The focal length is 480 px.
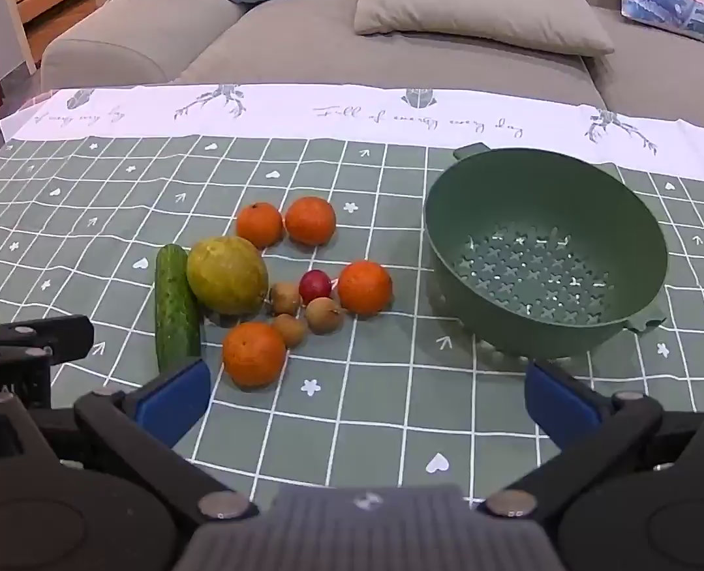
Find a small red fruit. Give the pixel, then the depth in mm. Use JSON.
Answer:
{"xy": [315, 285], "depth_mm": 390}

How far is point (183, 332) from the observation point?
0.35 m

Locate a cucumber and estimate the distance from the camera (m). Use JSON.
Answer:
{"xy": [176, 309], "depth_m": 0.358}

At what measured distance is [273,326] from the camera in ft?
1.19

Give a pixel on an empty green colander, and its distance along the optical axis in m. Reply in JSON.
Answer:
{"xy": [547, 252], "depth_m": 0.427}

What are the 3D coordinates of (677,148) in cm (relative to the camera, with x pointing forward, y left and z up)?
(54.2, -44.5, 18.0)

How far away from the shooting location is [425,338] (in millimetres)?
373

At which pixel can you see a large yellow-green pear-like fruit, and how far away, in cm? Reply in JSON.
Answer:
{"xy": [227, 275], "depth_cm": 35.6}

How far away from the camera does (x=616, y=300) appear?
0.37m

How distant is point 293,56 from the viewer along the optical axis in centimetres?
73.2

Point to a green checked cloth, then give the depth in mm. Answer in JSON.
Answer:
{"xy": [51, 213], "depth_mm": 497}

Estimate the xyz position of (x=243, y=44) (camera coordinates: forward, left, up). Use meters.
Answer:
(0.790, 0.200, 0.429)

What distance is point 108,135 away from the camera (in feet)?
1.99

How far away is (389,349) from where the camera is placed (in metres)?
0.37

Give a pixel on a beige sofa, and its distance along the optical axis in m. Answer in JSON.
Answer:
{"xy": [442, 50], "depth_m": 0.714}

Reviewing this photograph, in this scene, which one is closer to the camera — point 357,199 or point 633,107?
point 357,199

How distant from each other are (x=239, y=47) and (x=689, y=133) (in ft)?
2.49

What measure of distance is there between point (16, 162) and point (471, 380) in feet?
2.21

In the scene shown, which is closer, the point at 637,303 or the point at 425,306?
the point at 637,303

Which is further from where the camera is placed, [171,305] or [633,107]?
[633,107]

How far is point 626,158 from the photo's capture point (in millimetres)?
528

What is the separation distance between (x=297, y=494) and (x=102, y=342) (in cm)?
37.7

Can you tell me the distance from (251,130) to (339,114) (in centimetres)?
11.5
